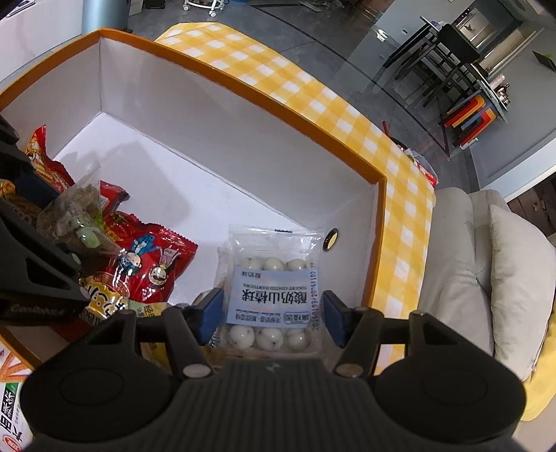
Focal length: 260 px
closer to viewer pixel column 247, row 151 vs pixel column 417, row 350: pixel column 417, row 350
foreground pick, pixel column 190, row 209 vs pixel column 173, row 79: pixel column 173, row 79
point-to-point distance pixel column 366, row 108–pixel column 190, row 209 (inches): 61
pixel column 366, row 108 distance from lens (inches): 56
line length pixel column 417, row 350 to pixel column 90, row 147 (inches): 12
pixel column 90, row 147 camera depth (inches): 8
